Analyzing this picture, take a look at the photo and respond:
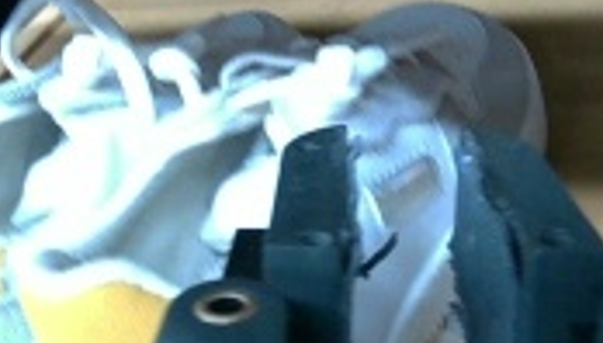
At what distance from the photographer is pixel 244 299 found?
71 mm

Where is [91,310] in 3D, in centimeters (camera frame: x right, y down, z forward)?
(-2.7, 1.8, 10.0)

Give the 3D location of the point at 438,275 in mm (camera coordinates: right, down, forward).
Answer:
(29, 22, 157)

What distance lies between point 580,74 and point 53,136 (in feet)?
0.496

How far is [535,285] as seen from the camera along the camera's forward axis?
0.078 meters

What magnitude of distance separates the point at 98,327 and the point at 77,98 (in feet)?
0.297

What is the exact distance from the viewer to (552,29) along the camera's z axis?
24.3 cm

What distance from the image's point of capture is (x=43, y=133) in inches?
7.21

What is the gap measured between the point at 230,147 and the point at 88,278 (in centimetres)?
6.4

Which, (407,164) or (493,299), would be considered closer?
(493,299)

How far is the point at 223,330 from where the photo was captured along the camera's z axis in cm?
6.7

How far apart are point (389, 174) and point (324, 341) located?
0.076 m

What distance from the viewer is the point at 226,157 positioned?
0.519 ft

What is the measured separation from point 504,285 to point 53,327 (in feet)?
0.192

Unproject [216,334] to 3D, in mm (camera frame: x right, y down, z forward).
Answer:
(-7, 14, 66)

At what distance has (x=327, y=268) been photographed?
0.075 m

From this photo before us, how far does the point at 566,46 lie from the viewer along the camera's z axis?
0.235 metres

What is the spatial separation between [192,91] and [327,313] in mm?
100

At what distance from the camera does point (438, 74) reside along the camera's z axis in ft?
0.570
